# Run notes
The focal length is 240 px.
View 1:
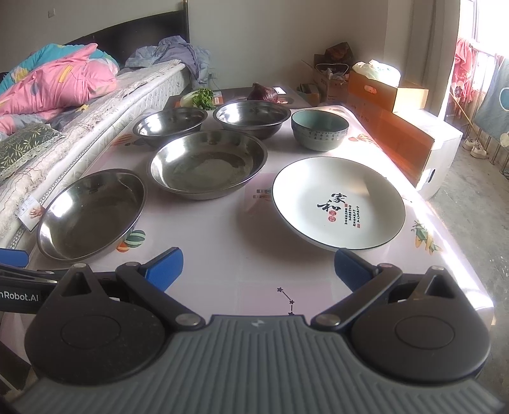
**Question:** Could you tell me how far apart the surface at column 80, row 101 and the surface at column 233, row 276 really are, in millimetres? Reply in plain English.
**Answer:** My estimate is 901 mm.

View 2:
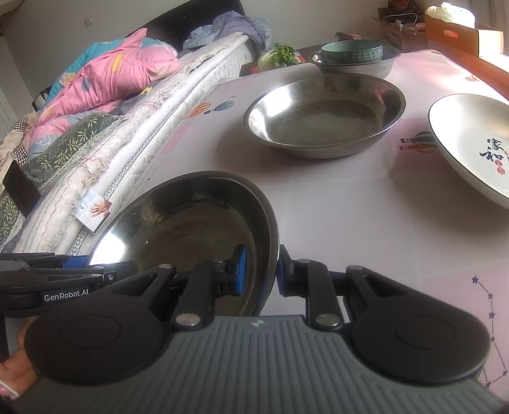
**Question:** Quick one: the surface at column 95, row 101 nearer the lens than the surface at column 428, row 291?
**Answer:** no

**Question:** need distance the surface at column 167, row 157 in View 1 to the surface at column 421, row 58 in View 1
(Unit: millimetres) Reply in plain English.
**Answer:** It comes to 1588 mm.

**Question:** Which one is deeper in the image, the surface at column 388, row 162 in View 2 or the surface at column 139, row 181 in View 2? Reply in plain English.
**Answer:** The surface at column 139, row 181 in View 2, I'd say.

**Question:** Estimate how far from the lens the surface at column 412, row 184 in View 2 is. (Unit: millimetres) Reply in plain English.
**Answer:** About 175 mm from the camera.

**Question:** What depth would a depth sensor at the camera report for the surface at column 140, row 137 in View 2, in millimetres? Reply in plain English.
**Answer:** That's 462 mm.

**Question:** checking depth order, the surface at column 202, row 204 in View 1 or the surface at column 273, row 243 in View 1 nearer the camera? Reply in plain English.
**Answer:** It looks like the surface at column 273, row 243 in View 1 is nearer.

